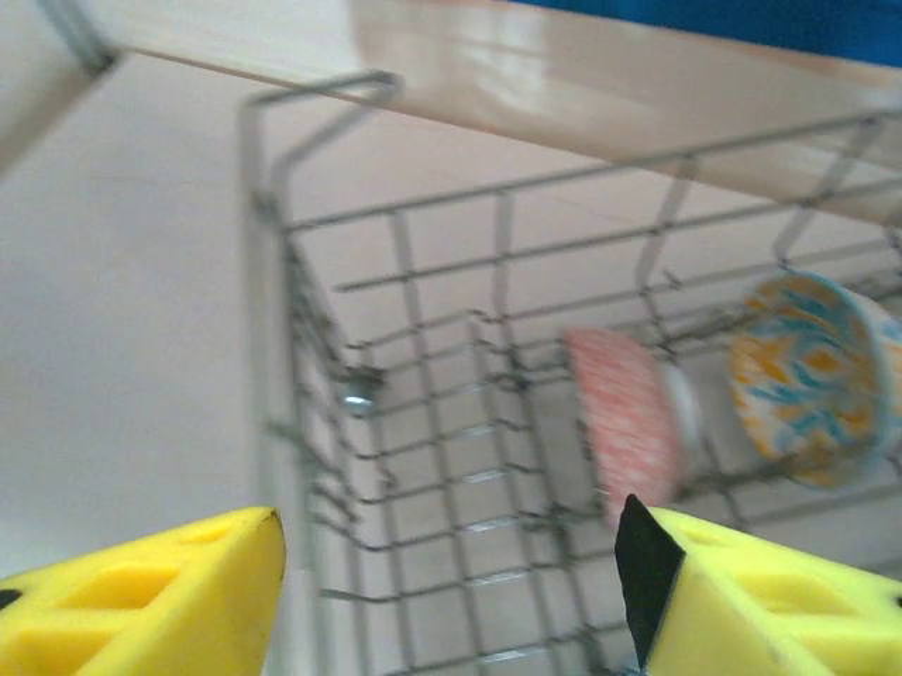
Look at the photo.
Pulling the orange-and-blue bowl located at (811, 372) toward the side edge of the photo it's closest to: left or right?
right
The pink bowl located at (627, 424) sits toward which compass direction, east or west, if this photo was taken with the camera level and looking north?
east
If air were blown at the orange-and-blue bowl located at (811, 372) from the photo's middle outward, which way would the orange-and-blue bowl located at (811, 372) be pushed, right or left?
right
